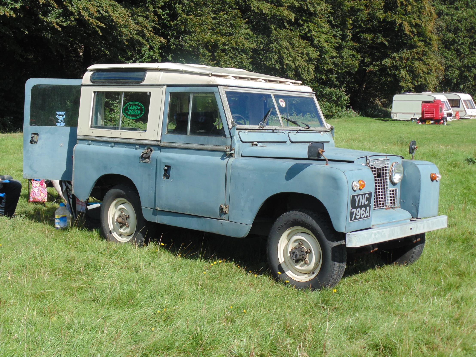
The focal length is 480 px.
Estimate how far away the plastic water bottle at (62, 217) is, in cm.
701.6
